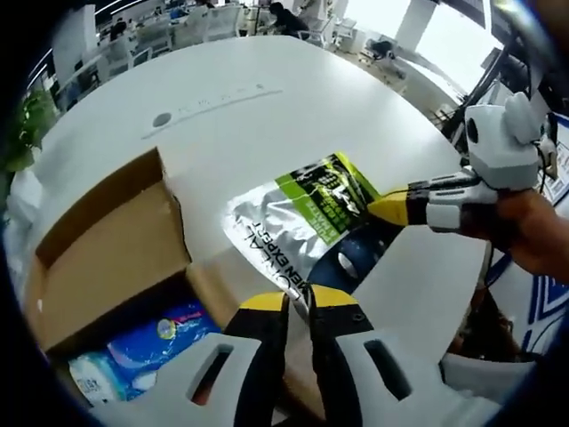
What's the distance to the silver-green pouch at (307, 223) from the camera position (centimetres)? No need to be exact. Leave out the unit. 15
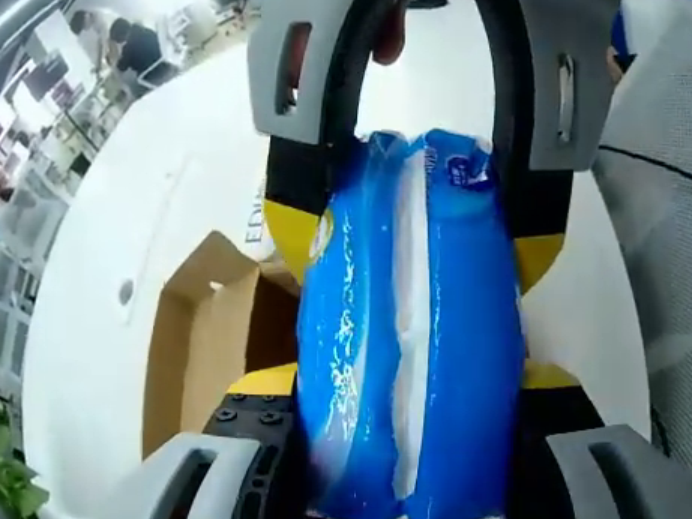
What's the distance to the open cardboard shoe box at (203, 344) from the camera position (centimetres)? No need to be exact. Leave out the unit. 27
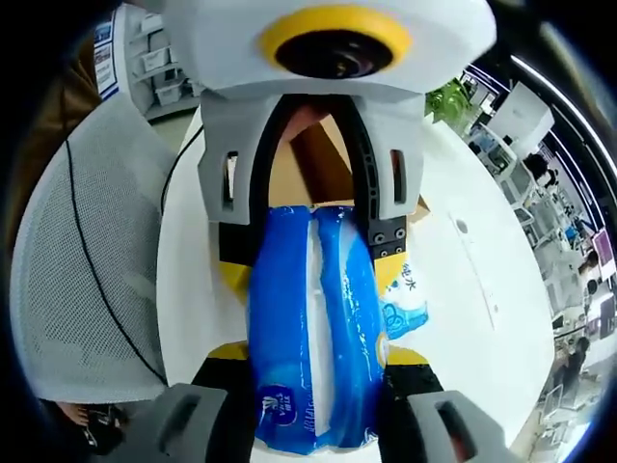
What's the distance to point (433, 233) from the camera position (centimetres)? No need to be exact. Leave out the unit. 35
